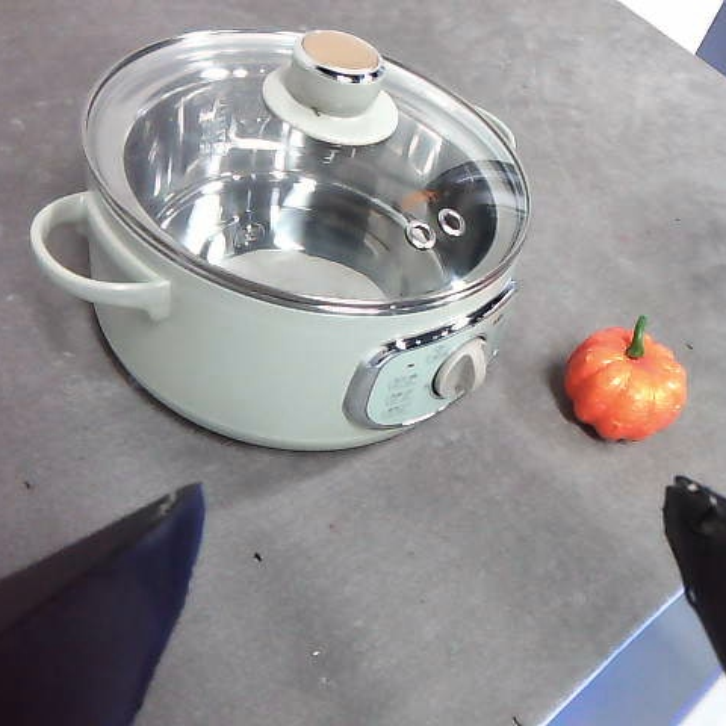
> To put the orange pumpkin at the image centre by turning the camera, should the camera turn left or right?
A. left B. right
B.
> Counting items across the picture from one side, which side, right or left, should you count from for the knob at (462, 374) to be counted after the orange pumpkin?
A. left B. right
B.
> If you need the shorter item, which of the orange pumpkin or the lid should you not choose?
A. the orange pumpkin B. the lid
B.
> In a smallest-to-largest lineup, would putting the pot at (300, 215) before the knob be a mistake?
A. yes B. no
A.
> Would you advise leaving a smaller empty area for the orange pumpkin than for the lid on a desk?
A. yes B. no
A.
